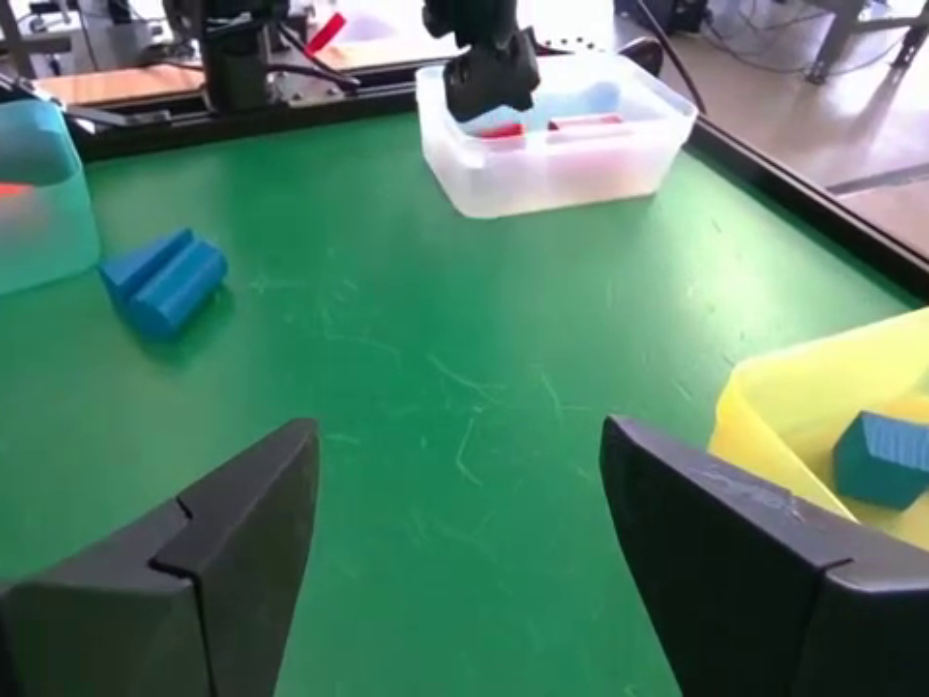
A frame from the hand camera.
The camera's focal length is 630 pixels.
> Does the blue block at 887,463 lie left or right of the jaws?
Relative to the gripper, the blue block at 887,463 is on the right.
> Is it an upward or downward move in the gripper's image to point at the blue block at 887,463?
As shown by the wrist cam, the gripper reaches the blue block at 887,463 in aim by moving down.
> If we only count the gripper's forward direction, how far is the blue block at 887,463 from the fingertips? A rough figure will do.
Along the gripper's pointing direction, the blue block at 887,463 lies ahead of the fingertips by 144 mm.
